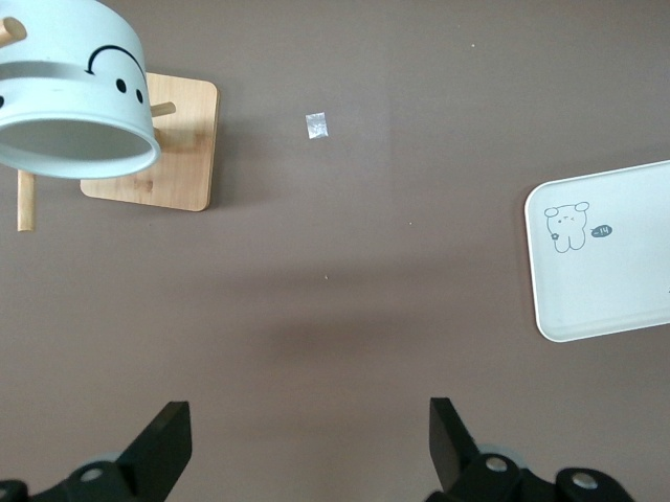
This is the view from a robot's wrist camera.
Query: distance from camera to the small white scrap seen at (316,124)?
(A) 30.4 cm (B) 51.2 cm
Result: B
Query: distance from camera to the stand seen at (191,157)?
(A) 35.4 cm (B) 71.2 cm (C) 100.9 cm (D) 50.2 cm
Result: D
Query: distance from camera to the cup seen at (74,94)?
(A) 33.1 cm (B) 22.5 cm
Result: B
Query: distance from camera to point (617,231)?
(A) 79.6 cm (B) 53.7 cm
Result: B
Query: distance from camera to point (554,108)?
(A) 23.6 cm (B) 51.2 cm (C) 10.9 cm
Result: B
Query: distance from camera to point (384,259)?
(A) 53.8 cm (B) 101.3 cm
Result: A
Query: What's the depth to point (313,103)?
(A) 23.2 cm (B) 111.0 cm (C) 50.8 cm
Result: C
Query: Estimate the camera's range to point (118,405).
(A) 36.0 cm (B) 87.7 cm (C) 56.2 cm (D) 23.1 cm
Result: C
